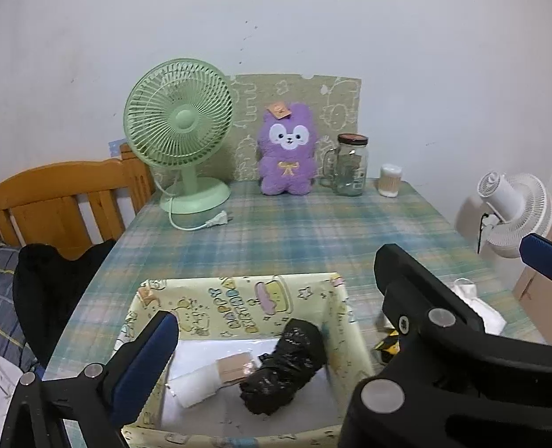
For the spot at pixel (434,127) versus the spot at pixel (301,296), closer to the camera is the spot at pixel (301,296).
The depth gap between the spot at pixel (151,270) and the farther spot at pixel (399,105) is 8.8 inches.
From where the picture was taken, the spot at pixel (78,104) is about 22.1 inches away.
